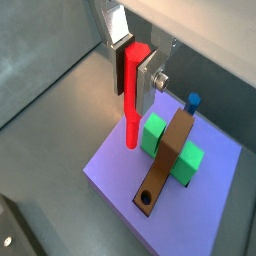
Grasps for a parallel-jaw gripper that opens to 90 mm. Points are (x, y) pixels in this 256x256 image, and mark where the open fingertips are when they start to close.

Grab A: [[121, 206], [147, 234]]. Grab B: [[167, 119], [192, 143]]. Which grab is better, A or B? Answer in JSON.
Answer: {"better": "B", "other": "misses"}

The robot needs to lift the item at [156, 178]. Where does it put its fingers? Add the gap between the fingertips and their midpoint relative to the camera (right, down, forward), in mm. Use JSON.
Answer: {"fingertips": [[150, 146], [179, 171]], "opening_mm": 53, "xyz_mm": [63, 38, 250]}

